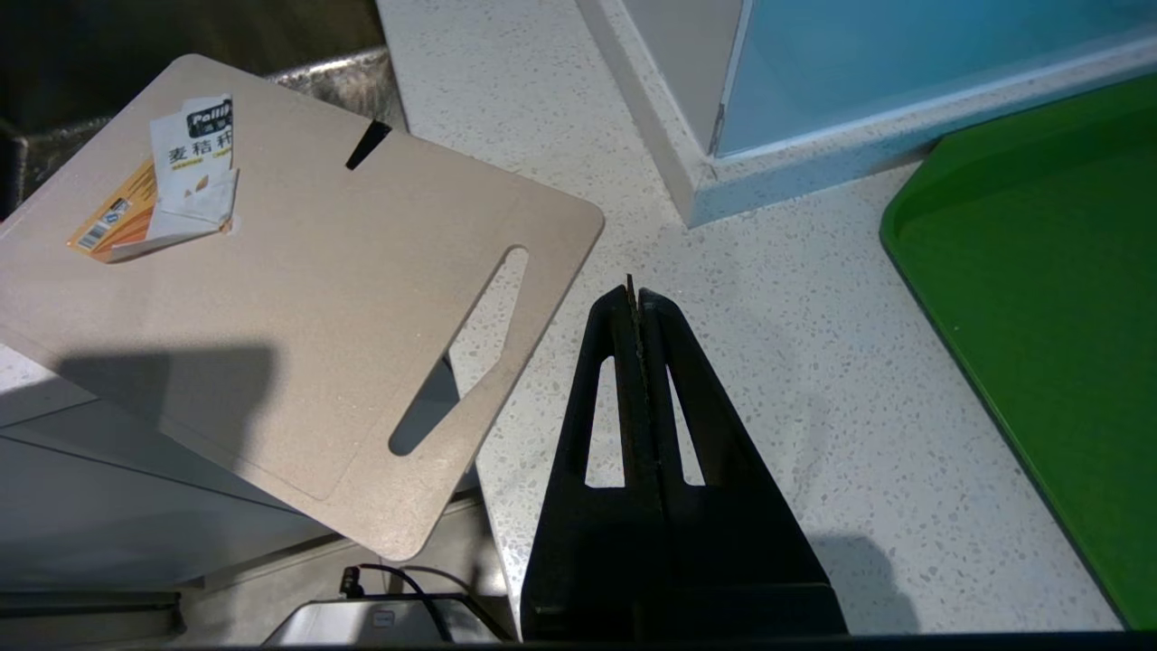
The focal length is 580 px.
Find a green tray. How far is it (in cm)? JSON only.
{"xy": [1018, 229], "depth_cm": 37.0}
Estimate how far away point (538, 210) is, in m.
0.386
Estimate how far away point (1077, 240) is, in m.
0.365
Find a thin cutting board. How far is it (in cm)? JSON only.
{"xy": [263, 335], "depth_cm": 35.5}
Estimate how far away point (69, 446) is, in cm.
44.4
